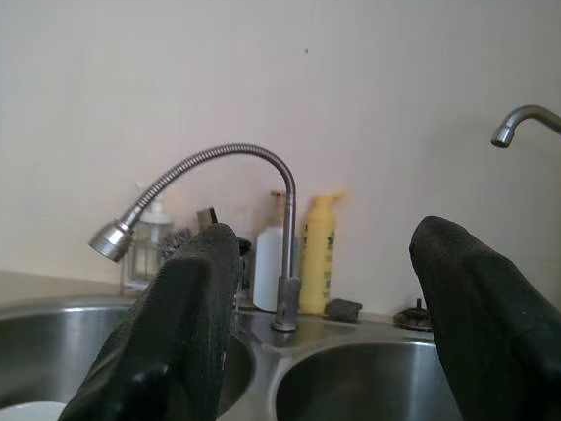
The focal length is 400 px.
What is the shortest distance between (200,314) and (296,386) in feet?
1.359

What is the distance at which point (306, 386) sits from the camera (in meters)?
0.451

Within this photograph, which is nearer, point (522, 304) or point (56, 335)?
point (522, 304)

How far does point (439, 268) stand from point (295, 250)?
1.724 feet

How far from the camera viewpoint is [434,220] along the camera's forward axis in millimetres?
100

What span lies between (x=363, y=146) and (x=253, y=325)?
328mm

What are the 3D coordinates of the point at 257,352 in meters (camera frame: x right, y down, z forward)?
(-0.027, 0.168, 0.471)

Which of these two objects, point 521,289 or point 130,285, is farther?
point 130,285

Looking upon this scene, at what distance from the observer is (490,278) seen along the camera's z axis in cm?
6.7

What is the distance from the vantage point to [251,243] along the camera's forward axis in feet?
2.184

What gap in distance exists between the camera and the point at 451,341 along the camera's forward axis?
0.076m

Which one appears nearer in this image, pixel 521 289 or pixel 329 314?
pixel 521 289

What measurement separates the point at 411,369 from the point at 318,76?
0.469 m

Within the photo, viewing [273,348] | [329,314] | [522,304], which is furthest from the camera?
[329,314]

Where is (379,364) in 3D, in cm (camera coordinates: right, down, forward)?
(12.9, 20.2, 51.7)

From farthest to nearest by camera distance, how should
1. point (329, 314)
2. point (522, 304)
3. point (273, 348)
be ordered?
point (329, 314)
point (273, 348)
point (522, 304)

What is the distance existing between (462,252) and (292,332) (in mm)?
498

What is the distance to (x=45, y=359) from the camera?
0.545 meters

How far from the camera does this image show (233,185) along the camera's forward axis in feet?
2.221

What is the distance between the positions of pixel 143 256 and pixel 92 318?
121mm

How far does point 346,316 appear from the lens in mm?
607

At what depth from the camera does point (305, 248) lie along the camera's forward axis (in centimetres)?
61.1

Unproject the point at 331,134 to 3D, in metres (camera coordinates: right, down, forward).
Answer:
(0.085, -0.125, 0.652)
